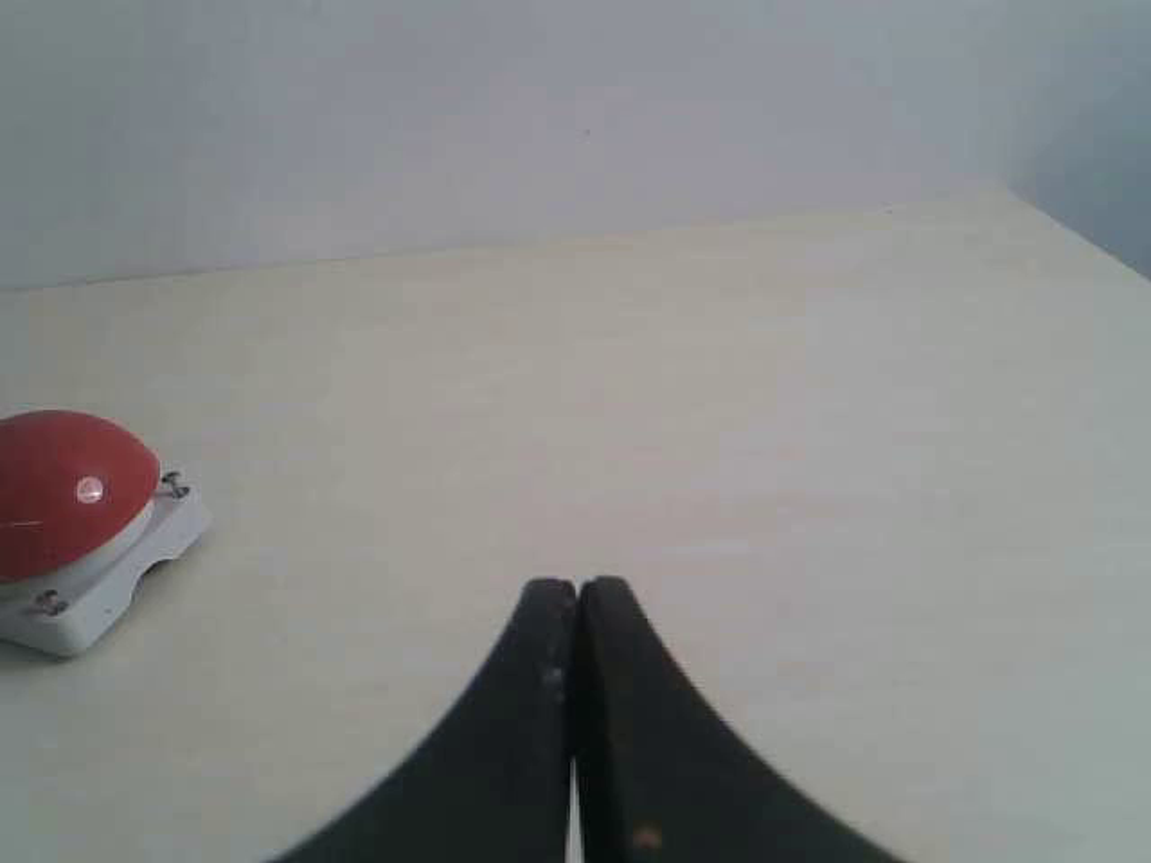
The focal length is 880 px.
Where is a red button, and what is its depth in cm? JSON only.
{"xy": [63, 475], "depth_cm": 34.2}
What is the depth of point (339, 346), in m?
0.555
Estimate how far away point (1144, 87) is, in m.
0.667
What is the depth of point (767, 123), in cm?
65.0
